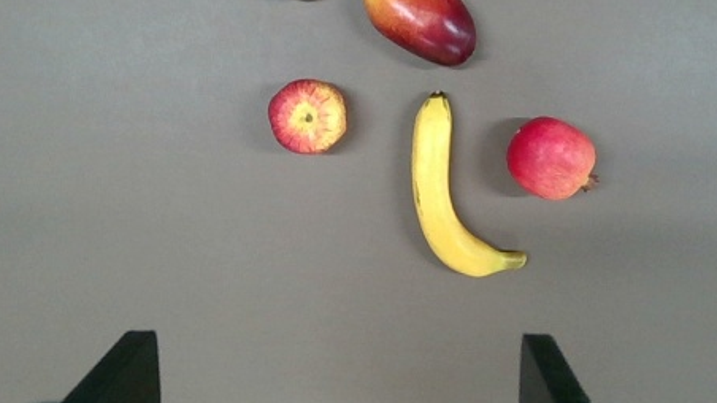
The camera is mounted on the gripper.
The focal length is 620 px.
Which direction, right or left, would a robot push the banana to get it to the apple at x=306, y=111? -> left
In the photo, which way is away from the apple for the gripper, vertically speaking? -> down
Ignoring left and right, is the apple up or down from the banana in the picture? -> up
